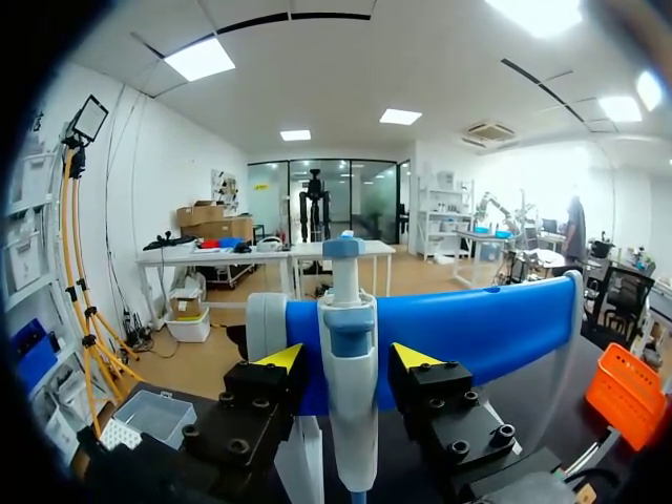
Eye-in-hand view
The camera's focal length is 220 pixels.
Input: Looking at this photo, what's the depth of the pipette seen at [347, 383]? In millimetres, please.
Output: 80
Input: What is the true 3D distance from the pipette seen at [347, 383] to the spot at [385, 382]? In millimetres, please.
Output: 42
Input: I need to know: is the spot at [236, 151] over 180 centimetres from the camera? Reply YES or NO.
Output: YES.
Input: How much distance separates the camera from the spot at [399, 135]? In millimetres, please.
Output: 4046
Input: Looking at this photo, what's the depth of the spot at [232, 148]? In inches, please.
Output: 159.4
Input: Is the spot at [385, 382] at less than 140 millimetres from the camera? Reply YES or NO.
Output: YES.
